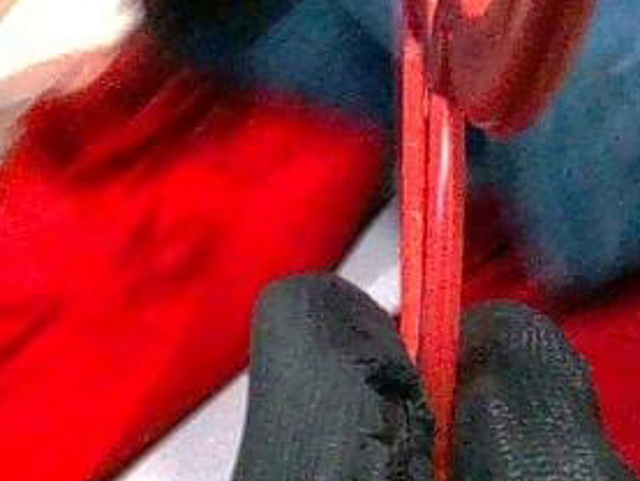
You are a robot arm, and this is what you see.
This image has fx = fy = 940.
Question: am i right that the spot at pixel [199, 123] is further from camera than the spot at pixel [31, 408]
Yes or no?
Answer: yes

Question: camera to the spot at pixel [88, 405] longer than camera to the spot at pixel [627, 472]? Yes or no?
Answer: yes

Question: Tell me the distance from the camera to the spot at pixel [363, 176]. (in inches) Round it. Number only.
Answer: 14

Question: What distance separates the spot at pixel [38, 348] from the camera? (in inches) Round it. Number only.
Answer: 12

